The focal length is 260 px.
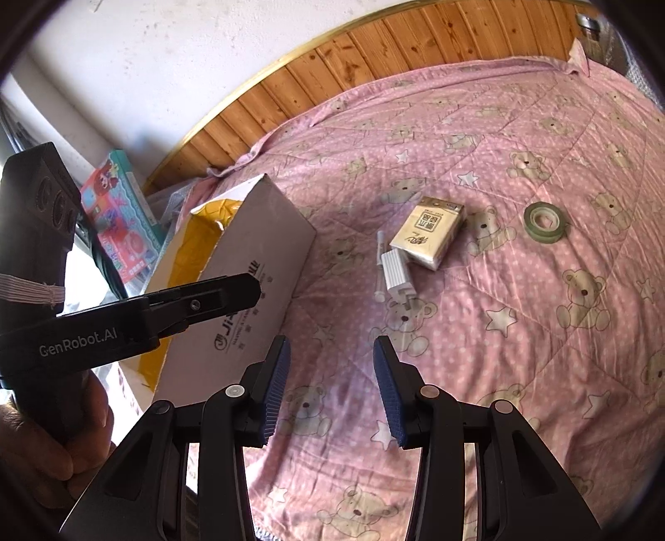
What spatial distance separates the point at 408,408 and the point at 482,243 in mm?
214

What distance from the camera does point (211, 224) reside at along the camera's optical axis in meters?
0.435

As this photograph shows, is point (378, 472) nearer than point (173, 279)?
Yes

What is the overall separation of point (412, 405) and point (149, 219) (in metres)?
1.025

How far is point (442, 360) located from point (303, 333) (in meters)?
0.155

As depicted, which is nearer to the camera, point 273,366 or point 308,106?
point 273,366

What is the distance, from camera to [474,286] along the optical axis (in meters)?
0.209

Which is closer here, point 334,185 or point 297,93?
point 334,185

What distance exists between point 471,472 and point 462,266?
0.605ft

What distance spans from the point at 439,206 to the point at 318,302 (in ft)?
0.572

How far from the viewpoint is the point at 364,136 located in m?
0.468

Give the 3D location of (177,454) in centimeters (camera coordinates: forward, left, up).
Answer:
(5.5, 4.7, -5.6)

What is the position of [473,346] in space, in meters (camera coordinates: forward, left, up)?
(0.182, -0.119, -0.058)

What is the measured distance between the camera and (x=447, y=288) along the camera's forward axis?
22.3 cm

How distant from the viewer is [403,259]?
0.240 m

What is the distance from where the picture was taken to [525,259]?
18.6 cm

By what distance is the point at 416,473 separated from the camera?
0.147 metres

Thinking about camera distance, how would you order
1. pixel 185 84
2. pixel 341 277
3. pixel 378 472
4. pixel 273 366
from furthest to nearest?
pixel 185 84, pixel 341 277, pixel 378 472, pixel 273 366

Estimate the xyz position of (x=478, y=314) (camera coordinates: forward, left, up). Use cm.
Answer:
(19.3, -12.9, -3.3)

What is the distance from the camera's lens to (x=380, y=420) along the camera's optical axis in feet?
0.626

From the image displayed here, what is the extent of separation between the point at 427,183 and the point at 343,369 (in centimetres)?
25.2

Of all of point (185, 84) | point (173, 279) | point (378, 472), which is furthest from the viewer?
point (185, 84)

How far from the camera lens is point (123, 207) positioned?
0.717 meters
